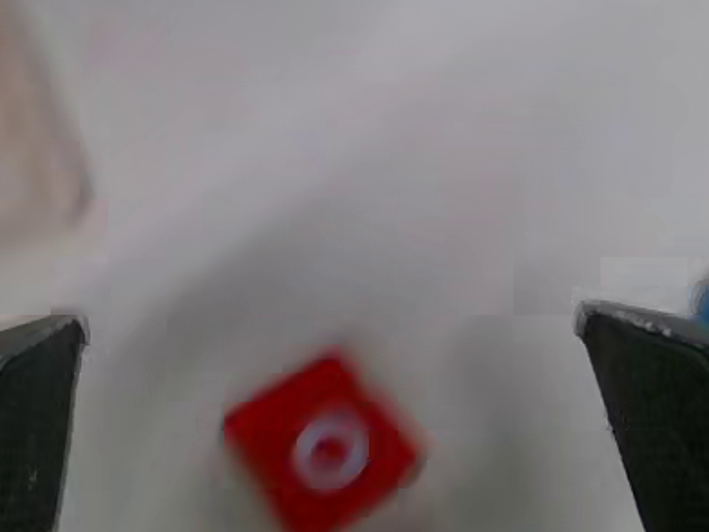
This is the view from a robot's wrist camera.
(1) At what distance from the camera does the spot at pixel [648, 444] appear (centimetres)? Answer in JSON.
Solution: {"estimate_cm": 9.0}
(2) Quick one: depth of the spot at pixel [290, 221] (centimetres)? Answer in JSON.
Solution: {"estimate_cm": 17.6}
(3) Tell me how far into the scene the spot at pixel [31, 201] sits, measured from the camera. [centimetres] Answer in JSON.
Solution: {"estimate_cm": 17.2}
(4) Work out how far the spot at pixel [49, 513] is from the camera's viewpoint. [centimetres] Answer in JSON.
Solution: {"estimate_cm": 8.0}
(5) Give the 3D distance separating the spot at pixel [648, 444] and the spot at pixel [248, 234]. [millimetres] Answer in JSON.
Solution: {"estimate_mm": 107}
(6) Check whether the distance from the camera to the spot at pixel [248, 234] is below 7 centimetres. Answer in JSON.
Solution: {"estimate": false}
